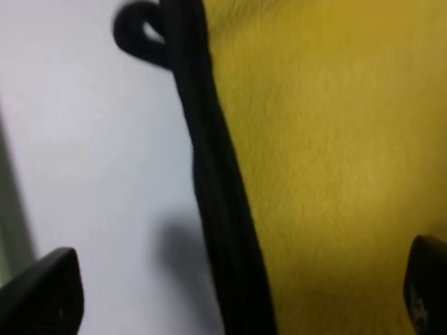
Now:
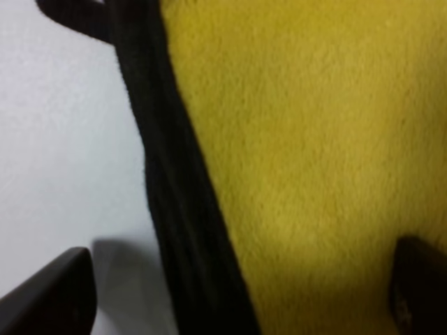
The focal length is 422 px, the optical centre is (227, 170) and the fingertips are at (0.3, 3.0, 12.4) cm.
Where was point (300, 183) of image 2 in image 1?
[308, 173]
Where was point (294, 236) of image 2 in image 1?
[303, 215]
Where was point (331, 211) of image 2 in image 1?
[332, 195]
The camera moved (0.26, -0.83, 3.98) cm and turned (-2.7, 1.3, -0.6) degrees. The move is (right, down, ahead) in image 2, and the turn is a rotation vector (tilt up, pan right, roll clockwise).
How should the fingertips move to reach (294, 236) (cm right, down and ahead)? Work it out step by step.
In image 1: (303, 215)
Lens distortion: small
Corrected for the turn = (303, 215) rotated by (2.7, -1.3, 0.6) degrees = (293, 196)
Parallax in y = 196 − 236 = -40 px
Pixels from centre = 196 − 170 = 26 px
Depth = (focal length × move down − pixels from centre × move ahead) / parallax = (422 × (-0.83) − 26 × 3.98) / (-40) = (-350.26 − 103.48) / (-40) = -453.74 / (-40) = 11.3 cm
Right of the camera = (x − centre x) × depth / focal length = (294 − 227) × 11.3 / 422 = 1.8 cm
Down from the camera = (y − centre y) × depth / focal length = (236 − 170) × 11.3 / 422 = 1.8 cm
From the fingertips = (right, down, depth) − fingertips = (1.8, 1.8, 11.3) − (0.3, 3.0, 12.4) = (1.5, -1.2, -1.1) cm
Between the fingers? maybe
